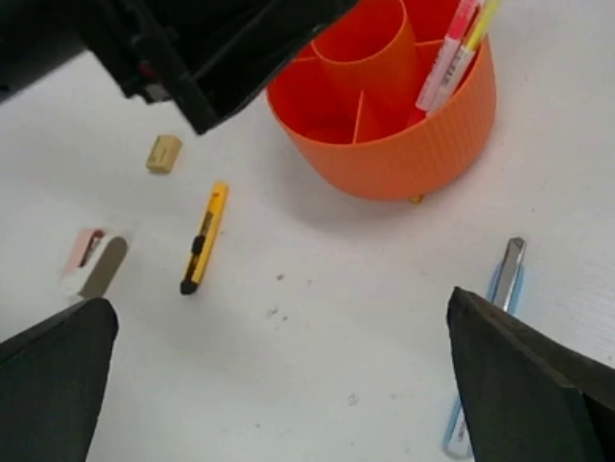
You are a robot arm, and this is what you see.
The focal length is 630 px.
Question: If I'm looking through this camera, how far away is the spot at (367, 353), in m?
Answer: 0.414

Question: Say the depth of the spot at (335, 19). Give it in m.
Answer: 0.243

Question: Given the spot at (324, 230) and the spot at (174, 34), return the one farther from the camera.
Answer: spot at (324, 230)

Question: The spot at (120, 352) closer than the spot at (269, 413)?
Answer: no

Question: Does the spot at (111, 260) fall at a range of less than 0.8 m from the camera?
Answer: yes

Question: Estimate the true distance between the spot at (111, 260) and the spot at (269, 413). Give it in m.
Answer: 0.197

